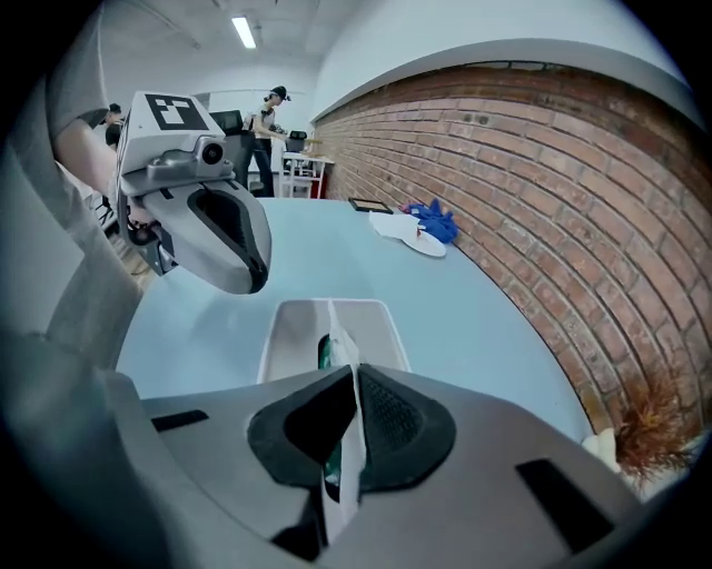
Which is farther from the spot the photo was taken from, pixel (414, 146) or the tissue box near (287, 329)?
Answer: Pixel (414, 146)
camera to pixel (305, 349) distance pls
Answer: 14 cm
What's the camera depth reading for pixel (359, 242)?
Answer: 40 cm
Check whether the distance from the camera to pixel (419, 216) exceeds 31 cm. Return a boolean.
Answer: True
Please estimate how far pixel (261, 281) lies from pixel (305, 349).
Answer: 7 cm
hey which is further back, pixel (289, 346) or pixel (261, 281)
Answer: Pixel (289, 346)
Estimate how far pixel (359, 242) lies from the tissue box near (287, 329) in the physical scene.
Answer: 30 cm
